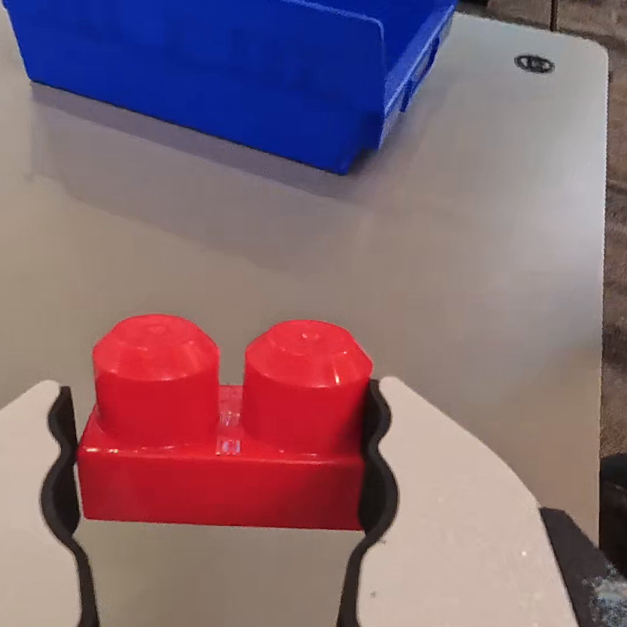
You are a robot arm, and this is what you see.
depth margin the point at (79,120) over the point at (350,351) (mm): 335
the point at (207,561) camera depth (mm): 236
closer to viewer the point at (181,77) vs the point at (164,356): point at (164,356)
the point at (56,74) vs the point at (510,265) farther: point at (56,74)
